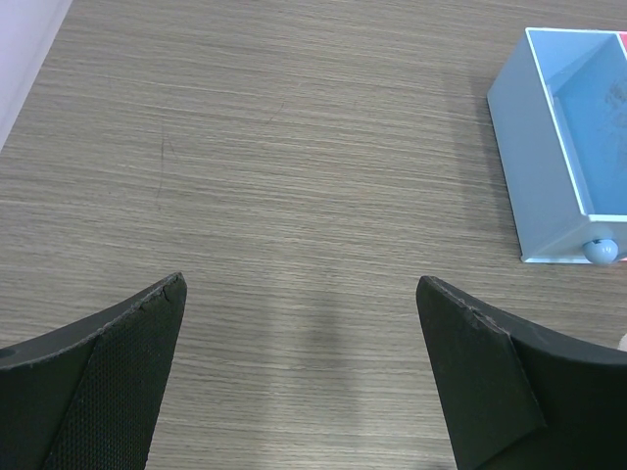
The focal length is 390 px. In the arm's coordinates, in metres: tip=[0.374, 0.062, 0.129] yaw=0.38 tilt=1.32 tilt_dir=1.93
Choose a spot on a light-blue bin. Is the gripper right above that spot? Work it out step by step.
Light-blue bin: at (558, 93)
Where the gripper would land: (293, 338)
Gap right in the picture ~ 0.239 m
Gap up in the picture ~ 0.219 m
Picture right, in the arm's axes = (cos(yaw), sin(yaw)) = (cos(0.38), sin(0.38)) = (0.929, 0.371)
Picture up, in the arm's axes = (-sin(yaw), cos(yaw)) = (-0.371, 0.929)
Move = gap right * picture right + gap up * picture up = 0.239 * (0.929, 0.371) + 0.219 * (-0.371, 0.929) = (0.141, 0.292) m
New position = tip + move = (0.374, 0.062) + (0.141, 0.292) = (0.515, 0.354) m
Distance to move = sqrt(0.141**2 + 0.292**2) = 0.324 m
Lined up (within 0.02 m)? 0.324 >= 0.02, so no
